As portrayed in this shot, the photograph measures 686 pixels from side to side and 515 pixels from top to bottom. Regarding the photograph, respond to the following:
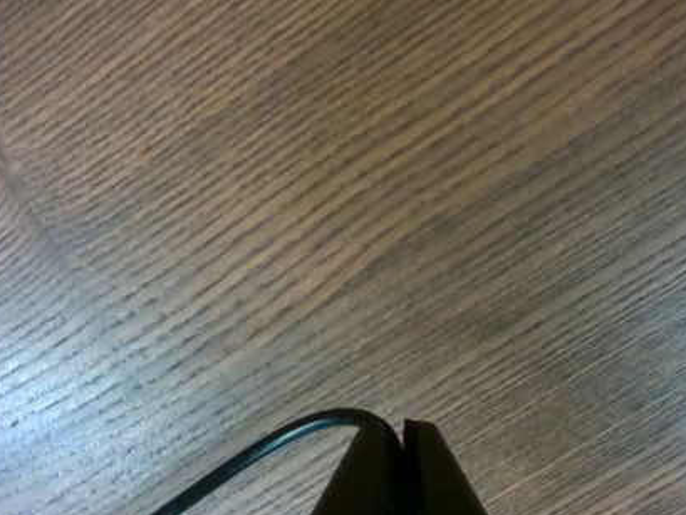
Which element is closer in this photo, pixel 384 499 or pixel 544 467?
pixel 384 499

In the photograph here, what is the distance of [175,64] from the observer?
0.435 ft

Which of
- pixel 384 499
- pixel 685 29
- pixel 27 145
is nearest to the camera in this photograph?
pixel 384 499

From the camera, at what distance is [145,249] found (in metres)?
0.138

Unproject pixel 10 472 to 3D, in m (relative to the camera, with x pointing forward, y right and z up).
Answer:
(0.147, -0.083, -0.054)

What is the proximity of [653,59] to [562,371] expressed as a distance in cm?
7.7

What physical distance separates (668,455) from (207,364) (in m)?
0.116

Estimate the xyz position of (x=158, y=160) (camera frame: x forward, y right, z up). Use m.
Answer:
(0.135, -0.044, 0.023)

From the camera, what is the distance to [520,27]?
0.400ft

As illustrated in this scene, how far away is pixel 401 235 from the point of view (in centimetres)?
13.0

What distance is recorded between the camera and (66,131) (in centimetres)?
13.7

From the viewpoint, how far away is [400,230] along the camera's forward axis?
0.130 metres

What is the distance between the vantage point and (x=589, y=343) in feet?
0.416

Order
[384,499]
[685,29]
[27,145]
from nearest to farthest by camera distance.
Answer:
[384,499]
[685,29]
[27,145]

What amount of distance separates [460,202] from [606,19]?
0.179ft

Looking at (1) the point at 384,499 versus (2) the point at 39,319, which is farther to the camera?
(2) the point at 39,319

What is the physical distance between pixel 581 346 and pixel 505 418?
0.026 meters

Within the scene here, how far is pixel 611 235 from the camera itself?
124mm

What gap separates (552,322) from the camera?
0.418 feet

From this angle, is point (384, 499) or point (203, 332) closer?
point (384, 499)

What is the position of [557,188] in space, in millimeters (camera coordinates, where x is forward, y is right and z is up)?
(124, 51, 16)

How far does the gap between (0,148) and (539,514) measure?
160 millimetres

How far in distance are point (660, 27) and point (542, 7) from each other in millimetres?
28
